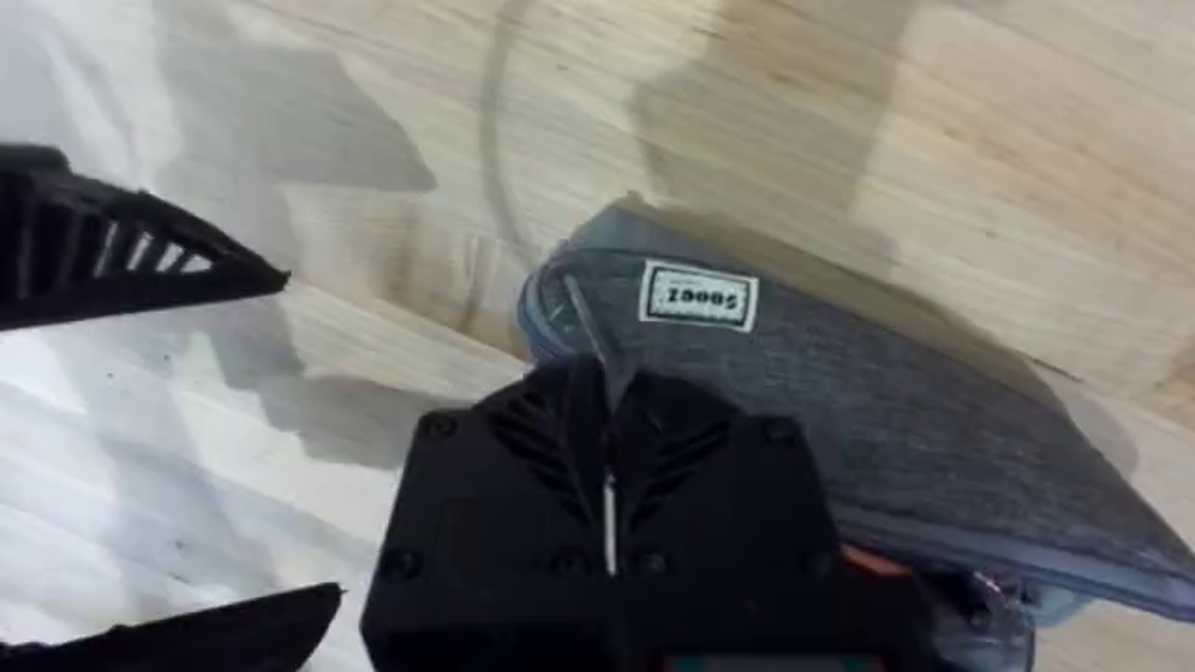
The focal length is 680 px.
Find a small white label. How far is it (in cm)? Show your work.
Pixel: (691, 295)
Edges: (640, 289), (755, 302)
Size in pixels = √((755 - 640)² + (302 - 289)²) = 116 px
Physical size ≈ 3.9 cm
Distance from the camera = focal length × physical size / size in pixels = 680 × 3.9 / 116 = 22.9 cm
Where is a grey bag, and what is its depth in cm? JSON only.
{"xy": [973, 486], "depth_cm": 19.5}
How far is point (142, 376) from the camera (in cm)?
33.1
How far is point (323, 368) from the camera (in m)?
0.310
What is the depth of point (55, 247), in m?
0.153
